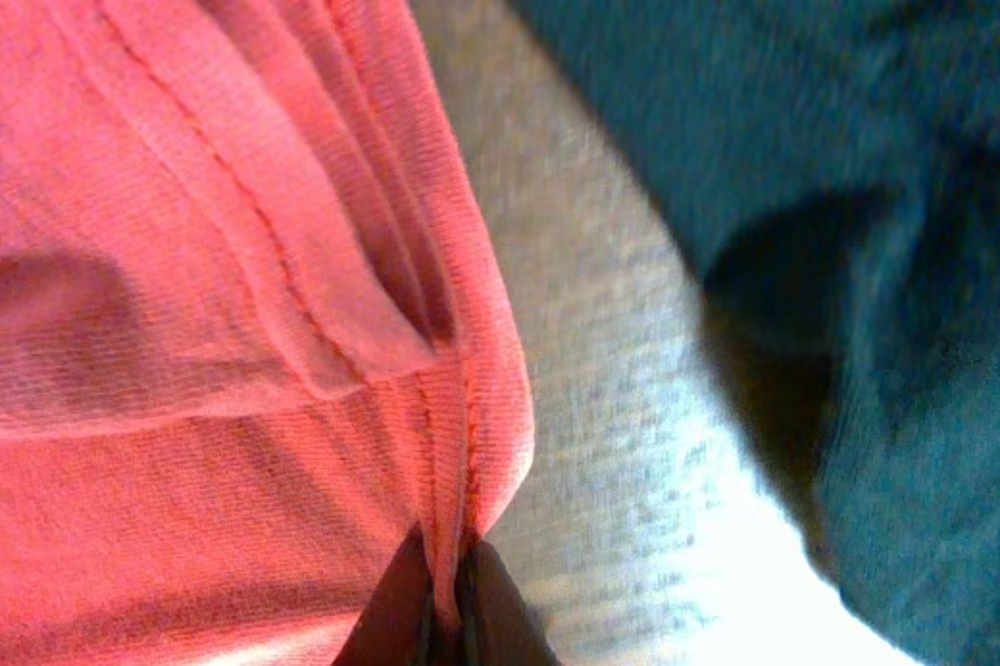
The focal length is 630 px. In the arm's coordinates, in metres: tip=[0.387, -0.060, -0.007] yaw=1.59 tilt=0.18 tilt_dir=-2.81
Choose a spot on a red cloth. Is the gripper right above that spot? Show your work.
Red cloth: pixel (183, 382)
Going straight down, the gripper lands at: (443, 573)
Gap right in the picture ≈ -0.036 m
Gap up in the picture ≈ 0.030 m
Picture right, in the arm's axes = (cos(yaw), sin(yaw)) = (cos(1.59), sin(1.59)) = (-0.019, 1.000)
Picture up, in the arm's axes = (-sin(yaw), cos(yaw)) = (-1.000, -0.019)
Move = gap right × picture right + gap up × picture up = -0.036 × (-0.019, 1.000) + 0.030 × (-1.000, -0.019) = (-0.029, -0.037) m
Goal = tip + move = (0.387, -0.060) + (-0.029, -0.037) = (0.358, -0.097) m
Distance to move = √((-0.029)² + (-0.037)²) = 0.047 m
Lined up (within 0.02 m)? 0.047 ≥ 0.02, so no
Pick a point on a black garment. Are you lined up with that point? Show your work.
Black garment: pixel (837, 128)
Going straight down, the gripper lands at: (443, 573)
Gap right in the picture ≈ 0.047 m
Gap up in the picture ≈ 0.064 m
Picture right, in the arm's axes = (cos(yaw), sin(yaw)) = (cos(1.59), sin(1.59)) = (-0.019, 1.000)
Picture up, in the arm's axes = (-sin(yaw), cos(yaw)) = (-1.000, -0.019)
Move = gap right × picture right + gap up × picture up = 0.047 × (-0.019, 1.000) + 0.064 × (-1.000, -0.019) = (-0.065, 0.046) m
Goal = tip + move = (0.387, -0.060) + (-0.065, 0.046) = (0.322, -0.014) m
Distance to move = √((-0.065)² + 0.046²) = 0.080 m
Lined up (within 0.02 m)? 0.080 ≥ 0.02, so no
